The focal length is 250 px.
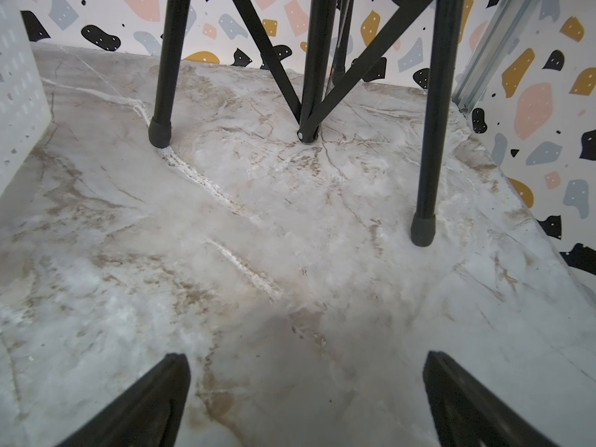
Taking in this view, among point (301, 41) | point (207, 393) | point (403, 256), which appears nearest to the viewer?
point (207, 393)

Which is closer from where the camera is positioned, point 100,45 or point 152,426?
point 152,426

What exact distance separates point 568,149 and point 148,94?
1.535 feet

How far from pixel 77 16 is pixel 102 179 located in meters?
0.30

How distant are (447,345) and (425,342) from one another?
0.050 ft

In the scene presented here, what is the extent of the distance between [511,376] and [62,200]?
0.34 m

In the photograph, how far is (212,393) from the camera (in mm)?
137

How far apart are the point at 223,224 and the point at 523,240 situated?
0.879 ft

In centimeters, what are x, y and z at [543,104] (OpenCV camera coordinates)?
(29.9, -13.5, 29.3)

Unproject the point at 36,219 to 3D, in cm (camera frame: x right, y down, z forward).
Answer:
(-18.9, -0.3, 18.9)

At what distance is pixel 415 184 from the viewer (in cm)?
25.1

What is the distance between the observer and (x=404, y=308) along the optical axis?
17.4cm

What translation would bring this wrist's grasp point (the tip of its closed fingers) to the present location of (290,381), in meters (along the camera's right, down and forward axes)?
(-0.008, 0.033, 0.047)

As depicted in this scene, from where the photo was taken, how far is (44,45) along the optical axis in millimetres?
340

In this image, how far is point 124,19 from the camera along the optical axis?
36.1 centimetres

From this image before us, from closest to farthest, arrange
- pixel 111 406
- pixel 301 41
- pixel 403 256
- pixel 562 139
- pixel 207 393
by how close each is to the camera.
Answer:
pixel 111 406 < pixel 207 393 < pixel 403 256 < pixel 562 139 < pixel 301 41

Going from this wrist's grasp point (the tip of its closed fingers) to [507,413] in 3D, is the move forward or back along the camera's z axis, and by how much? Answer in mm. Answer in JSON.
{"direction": "back", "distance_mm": 32}

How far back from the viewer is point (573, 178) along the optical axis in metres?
0.24

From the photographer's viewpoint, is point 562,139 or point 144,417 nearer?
point 144,417

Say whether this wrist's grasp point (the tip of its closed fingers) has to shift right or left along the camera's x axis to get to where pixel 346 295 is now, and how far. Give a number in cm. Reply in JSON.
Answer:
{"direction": "right", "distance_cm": 3.0}

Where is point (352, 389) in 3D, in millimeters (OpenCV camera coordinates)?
(32, 89, 143)

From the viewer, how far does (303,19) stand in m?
0.35

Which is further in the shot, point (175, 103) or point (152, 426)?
point (175, 103)

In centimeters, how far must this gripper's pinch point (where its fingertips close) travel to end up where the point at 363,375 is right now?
7.1

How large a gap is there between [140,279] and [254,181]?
0.371 ft

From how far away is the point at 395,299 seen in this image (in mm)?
177

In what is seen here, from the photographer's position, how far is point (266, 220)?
20.7cm
